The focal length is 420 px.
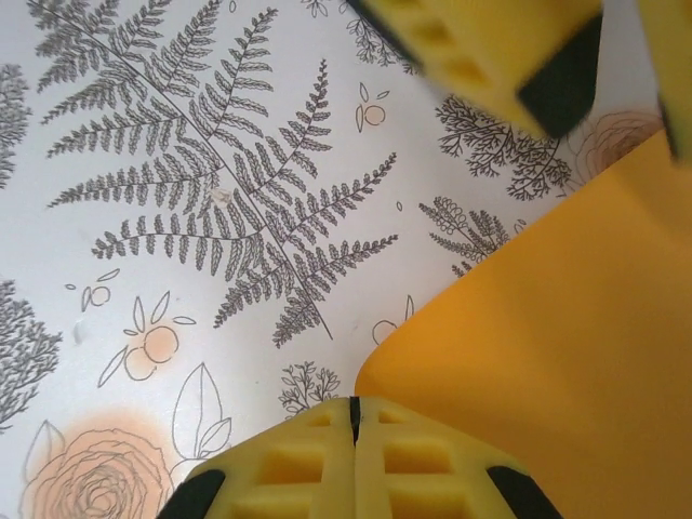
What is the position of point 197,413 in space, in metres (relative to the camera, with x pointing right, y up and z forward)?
(-0.043, -0.044, 0.120)

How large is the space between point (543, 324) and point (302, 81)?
0.11 metres

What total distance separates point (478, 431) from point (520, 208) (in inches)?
2.76

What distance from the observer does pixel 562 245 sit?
0.419ft

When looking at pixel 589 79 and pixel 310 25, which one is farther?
pixel 310 25

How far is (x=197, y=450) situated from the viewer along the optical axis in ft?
0.39

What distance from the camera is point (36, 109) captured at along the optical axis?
0.14m

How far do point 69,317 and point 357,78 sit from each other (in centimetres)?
12.1

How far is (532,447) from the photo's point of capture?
0.376 ft

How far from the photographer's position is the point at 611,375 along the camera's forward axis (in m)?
0.12

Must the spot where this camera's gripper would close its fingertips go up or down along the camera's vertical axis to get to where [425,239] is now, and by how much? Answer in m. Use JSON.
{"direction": "up", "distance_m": 0.042}

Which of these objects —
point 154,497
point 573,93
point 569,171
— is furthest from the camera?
point 569,171

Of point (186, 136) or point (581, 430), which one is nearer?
point (581, 430)

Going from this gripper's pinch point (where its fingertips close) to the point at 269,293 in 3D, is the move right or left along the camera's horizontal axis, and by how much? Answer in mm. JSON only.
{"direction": "left", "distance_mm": 25}

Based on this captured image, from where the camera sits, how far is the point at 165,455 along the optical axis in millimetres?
117

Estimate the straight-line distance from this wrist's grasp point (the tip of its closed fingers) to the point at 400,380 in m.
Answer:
0.03

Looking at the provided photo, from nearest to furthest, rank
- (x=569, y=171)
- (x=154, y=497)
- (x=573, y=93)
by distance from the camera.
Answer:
1. (x=573, y=93)
2. (x=154, y=497)
3. (x=569, y=171)

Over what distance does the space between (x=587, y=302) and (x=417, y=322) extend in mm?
50

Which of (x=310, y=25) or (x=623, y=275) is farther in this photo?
(x=310, y=25)

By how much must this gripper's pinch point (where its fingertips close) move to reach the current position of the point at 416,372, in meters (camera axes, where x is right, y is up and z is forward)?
(0.018, 0.003, 0.026)

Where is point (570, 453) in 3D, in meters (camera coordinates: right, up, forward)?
(0.060, -0.053, 0.114)

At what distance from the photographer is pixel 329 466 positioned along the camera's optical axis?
2.53 inches

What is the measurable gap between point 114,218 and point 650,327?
16.6cm

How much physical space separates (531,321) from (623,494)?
5.1 centimetres

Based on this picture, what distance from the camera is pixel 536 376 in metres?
0.12

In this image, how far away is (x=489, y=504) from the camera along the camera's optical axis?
5.4cm

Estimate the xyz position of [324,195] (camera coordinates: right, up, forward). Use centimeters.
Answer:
(-0.8, 2.1, 13.6)
